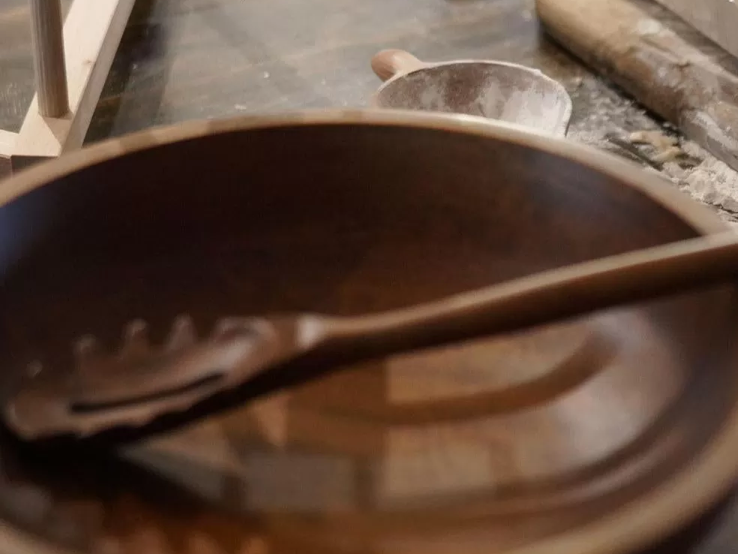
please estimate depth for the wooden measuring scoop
1.35 m or so.
